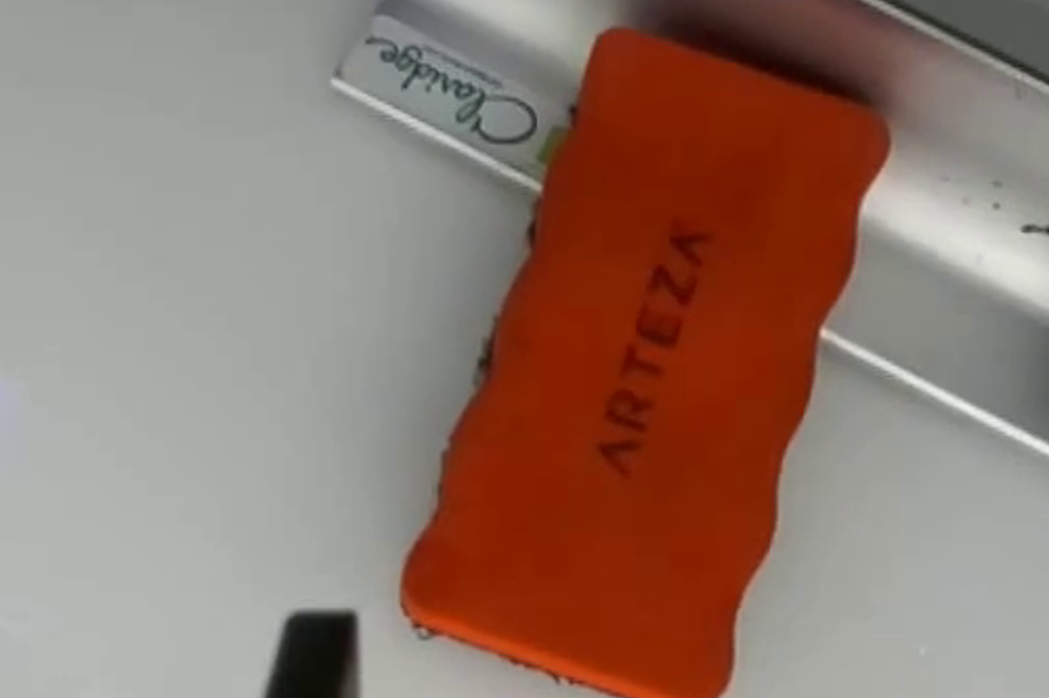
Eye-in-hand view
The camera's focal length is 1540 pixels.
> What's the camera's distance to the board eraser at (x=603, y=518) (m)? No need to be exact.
0.25
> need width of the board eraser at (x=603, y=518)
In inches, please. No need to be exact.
2
